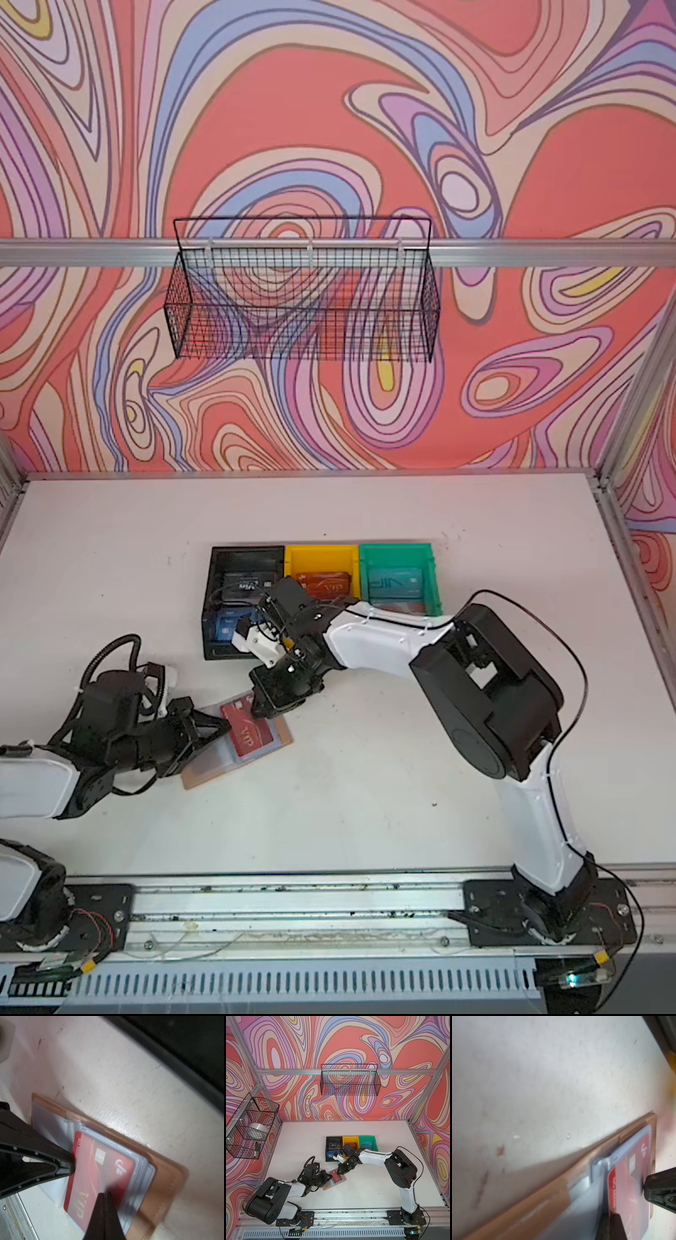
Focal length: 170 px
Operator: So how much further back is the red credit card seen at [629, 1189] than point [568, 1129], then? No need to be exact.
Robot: 0.03 m
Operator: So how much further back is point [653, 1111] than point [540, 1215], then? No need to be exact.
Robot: 0.06 m
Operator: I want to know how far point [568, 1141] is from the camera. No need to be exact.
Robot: 0.07 m
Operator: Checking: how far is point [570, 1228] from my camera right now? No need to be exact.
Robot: 0.08 m
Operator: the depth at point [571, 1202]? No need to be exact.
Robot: 0.08 m
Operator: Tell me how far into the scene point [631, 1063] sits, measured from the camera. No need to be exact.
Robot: 0.09 m
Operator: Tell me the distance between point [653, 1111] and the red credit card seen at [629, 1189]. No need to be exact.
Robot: 0.07 m
